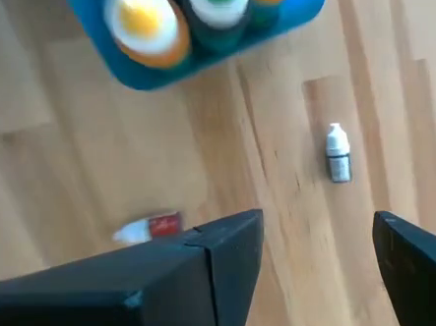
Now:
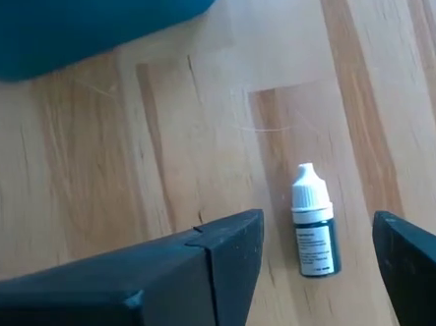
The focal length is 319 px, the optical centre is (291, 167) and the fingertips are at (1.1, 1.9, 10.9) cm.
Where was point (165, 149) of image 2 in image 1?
[256, 117]
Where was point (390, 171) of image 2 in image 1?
[377, 127]
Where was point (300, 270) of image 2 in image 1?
[331, 179]
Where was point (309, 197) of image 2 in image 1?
[336, 142]
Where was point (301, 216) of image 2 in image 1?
[331, 152]
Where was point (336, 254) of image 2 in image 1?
[350, 172]
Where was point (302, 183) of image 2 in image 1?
[332, 134]
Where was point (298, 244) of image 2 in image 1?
[330, 166]
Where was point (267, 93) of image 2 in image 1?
[312, 83]
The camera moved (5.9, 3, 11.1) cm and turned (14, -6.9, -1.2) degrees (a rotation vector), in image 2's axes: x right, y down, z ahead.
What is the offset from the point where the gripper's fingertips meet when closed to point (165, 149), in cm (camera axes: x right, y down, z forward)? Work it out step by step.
Same point in image 1: (256, 117)
Lens distortion: small
Without the rotation = (256, 117) rotated by (-14, 6.9, 1.2) degrees = (295, 195)
Parallax in x = 295 - 165 = 130 px
Pixels from centre = 295 - 291 = 4 px
Depth = (focal length * move right - pixels from centre * move ahead) / parallax = (319 * 5.9 - 4 * 11.1) / 130 = (1882.1 - 44.4) / 130 = 1837.7 / 130 = 14.1 cm
Right of the camera = (x - centre x) * depth / focal length = (165 - 291) * 14.1 / 319 = -5.6 cm
Down from the camera = (y - centre y) * depth / focal length = (149 - 167) * 14.1 / 319 = -0.8 cm
From the fingertips = (right, down, depth) - fingertips = (-5.6, -0.8, 14.1) - (1.1, 1.9, 10.9) = (-6.7, -2.7, 3.2) cm
If I closed now, would that point be between the fingertips? no
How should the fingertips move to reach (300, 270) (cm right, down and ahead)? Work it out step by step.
Same point in image 1: (331, 179)
Lens distortion: small
Without the rotation = (331, 179) rotated by (-14, 6.9, 1.2) degrees = (372, 262)
Parallax in x = 372 - 300 = 72 px
Pixels from centre = 372 - 291 = 81 px
Depth = (focal length * move right - pixels from centre * move ahead) / parallax = (319 * 5.9 - 81 * 11.1) / 72 = (1882.1 - 899.1) / 72 = 983 / 72 = 13.7 cm
Right of the camera = (x - centre x) * depth / focal length = (300 - 291) * 13.7 / 319 = 0.4 cm
Down from the camera = (y - centre y) * depth / focal length = (270 - 167) * 13.7 / 319 = 4.4 cm
From the fingertips = (right, down, depth) - fingertips = (0.4, 4.4, 13.7) - (1.1, 1.9, 10.9) = (-0.7, 2.5, 2.8) cm
If I closed now, would that point be between the fingertips? no
